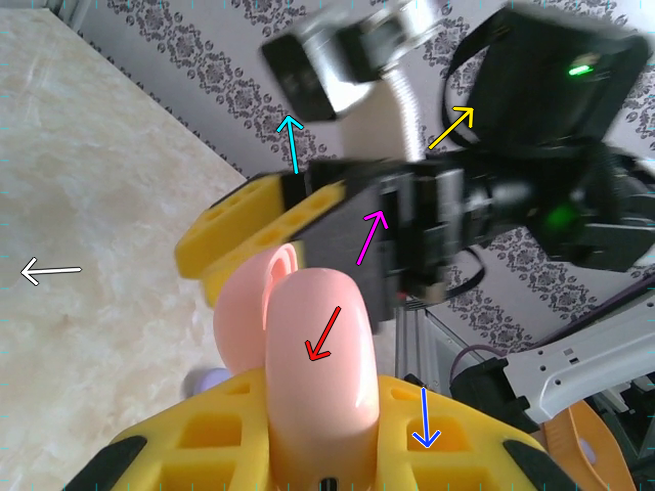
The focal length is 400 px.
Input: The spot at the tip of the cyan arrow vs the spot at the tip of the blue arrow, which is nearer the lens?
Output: the spot at the tip of the blue arrow
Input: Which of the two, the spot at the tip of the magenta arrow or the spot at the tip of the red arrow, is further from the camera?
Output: the spot at the tip of the magenta arrow
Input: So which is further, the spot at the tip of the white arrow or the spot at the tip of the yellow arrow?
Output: the spot at the tip of the white arrow
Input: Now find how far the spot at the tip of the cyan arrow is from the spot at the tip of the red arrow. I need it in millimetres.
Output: 635 millimeters
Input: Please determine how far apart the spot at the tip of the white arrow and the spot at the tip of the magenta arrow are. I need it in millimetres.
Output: 305 millimeters
